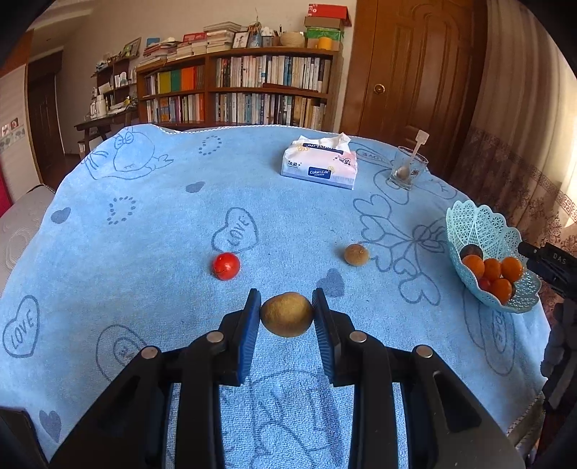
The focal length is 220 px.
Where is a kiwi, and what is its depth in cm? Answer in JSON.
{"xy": [286, 315], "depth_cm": 10.7}
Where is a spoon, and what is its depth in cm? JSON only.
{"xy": [407, 170], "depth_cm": 38.6}
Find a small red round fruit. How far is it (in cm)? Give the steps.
Location: (226, 266)
Opposite edges: (211, 266), (240, 266)
Size in the image = 240 - 211 = 29 px
Actual size: about 2.8 cm
Distance = focal length * actual size / size in the image = 220 * 2.8 / 29 = 21.2 cm
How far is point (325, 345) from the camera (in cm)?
7.9
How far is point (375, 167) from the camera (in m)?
0.453
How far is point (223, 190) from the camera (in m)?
0.318
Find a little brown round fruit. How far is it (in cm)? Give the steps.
Location: (356, 254)
Opposite edges: (345, 260), (367, 249)
Size in the image = sqrt((367 - 345)^2 + (260 - 249)^2) = 25 px
Actual size: about 2.8 cm
Distance = focal length * actual size / size in the image = 220 * 2.8 / 25 = 24.6 cm
